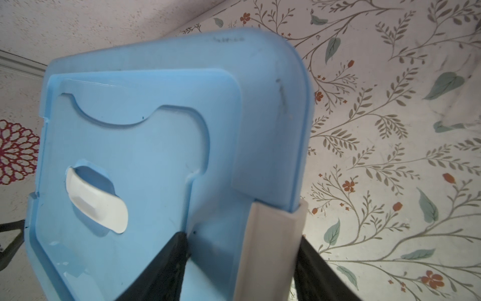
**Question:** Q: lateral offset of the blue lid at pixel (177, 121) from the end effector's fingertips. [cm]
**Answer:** Left by 3.3 cm

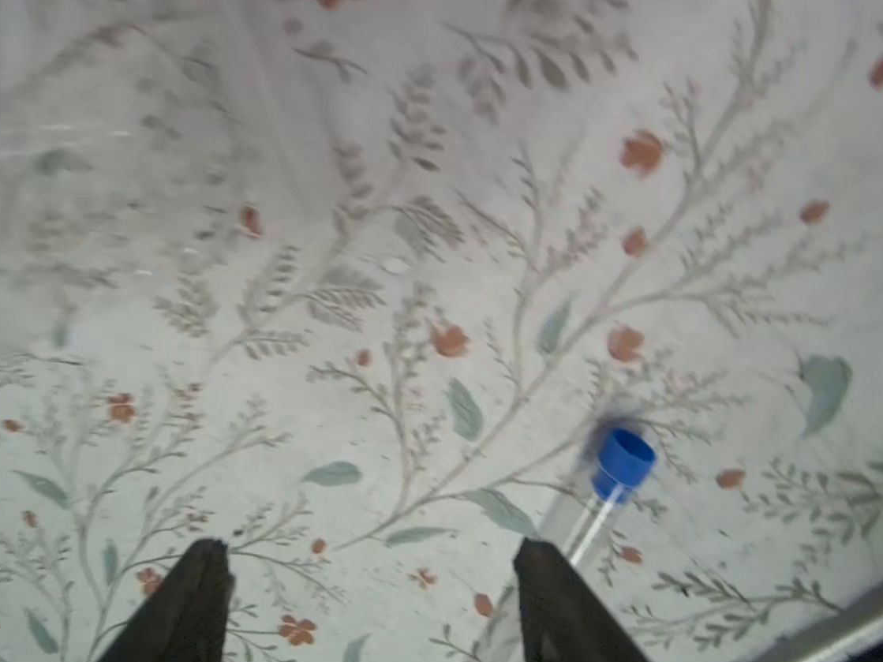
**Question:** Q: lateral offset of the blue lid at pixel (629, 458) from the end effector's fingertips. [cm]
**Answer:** Right by 8.2 cm

